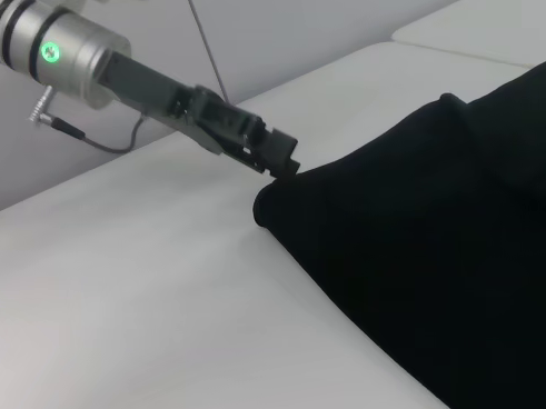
Operator: What is the true 3D distance from pixel x=261, y=345 to pixel x=13, y=300? Answer in inches.
Robot: 9.7
Operator: camera to pixel x=482, y=310 distance pls
Answer in inches.
Robot: 14.1
Operator: Farther one, pixel x=165, y=272 or pixel x=394, y=271?
Robot: pixel x=165, y=272
Operator: Between pixel x=410, y=5 and pixel x=482, y=310, how far is it? Answer in inches.
Robot: 23.3
